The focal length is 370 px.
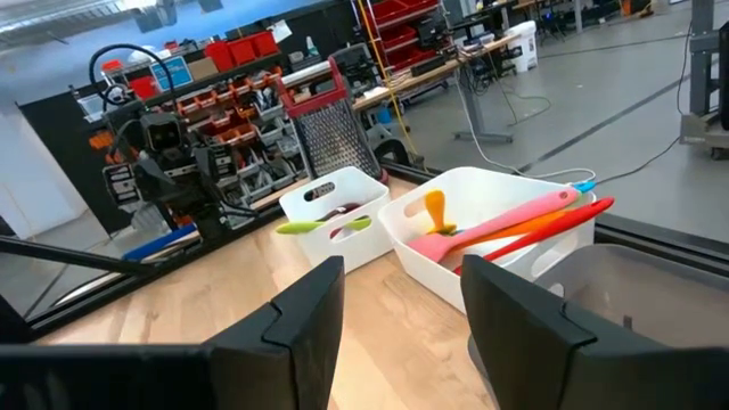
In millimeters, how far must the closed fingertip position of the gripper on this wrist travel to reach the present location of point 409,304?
307

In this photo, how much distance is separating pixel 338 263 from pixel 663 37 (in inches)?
213.26

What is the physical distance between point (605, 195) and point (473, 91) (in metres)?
1.42

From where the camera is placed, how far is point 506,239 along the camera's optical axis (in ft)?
1.21

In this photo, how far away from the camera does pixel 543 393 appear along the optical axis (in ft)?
0.21

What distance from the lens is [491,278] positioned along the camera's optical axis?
0.09m

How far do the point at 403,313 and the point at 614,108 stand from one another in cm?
314.8

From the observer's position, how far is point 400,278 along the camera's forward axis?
0.45 m

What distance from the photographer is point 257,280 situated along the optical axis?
22.30 inches

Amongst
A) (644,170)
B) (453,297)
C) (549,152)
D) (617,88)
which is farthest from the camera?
(617,88)

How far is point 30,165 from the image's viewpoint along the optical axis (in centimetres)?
368.9

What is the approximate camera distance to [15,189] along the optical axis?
3.69 meters

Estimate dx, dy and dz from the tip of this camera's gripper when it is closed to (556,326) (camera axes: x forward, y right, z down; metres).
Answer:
(-0.045, 0.023, 0.002)

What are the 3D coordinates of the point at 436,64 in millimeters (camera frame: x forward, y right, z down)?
(2628, 502, -1029)

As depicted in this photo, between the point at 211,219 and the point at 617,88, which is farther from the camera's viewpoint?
the point at 617,88

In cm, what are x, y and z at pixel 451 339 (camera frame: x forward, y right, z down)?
(33.8, 7.8, 12.0)

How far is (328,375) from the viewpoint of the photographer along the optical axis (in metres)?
0.08

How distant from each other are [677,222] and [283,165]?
81.15 inches

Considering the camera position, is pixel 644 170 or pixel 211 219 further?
pixel 644 170

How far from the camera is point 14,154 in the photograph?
3621 millimetres

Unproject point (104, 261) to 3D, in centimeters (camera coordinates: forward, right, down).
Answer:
(66.8, -47.8, 9.6)

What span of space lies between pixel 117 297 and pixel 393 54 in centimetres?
393.9

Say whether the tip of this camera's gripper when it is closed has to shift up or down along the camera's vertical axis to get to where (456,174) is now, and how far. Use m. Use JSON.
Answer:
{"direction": "up", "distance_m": 0.062}

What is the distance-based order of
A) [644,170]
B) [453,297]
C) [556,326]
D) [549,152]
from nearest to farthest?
[556,326] < [453,297] < [644,170] < [549,152]

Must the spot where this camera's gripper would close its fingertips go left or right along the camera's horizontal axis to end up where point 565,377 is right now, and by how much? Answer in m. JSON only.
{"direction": "right", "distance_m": 0.022}

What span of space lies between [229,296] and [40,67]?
4451 millimetres
